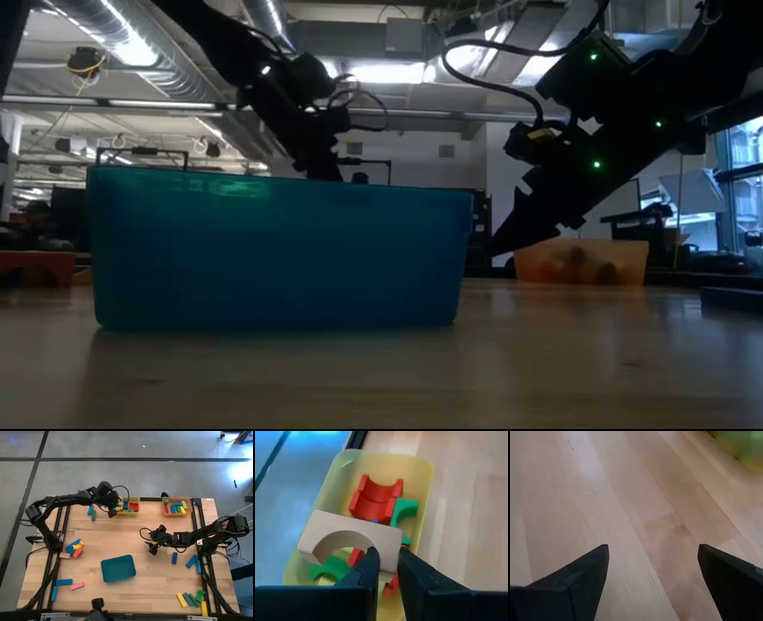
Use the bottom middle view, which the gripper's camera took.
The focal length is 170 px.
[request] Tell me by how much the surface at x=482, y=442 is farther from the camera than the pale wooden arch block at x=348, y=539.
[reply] 17.6 cm.
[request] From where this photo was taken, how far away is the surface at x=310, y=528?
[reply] 10.6 cm.
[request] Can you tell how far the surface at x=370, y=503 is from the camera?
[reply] 24.2 cm.
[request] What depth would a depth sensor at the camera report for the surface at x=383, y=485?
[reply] 25.3 cm.
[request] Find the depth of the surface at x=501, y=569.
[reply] 21.5 cm.
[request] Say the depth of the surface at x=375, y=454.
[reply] 22.3 cm.
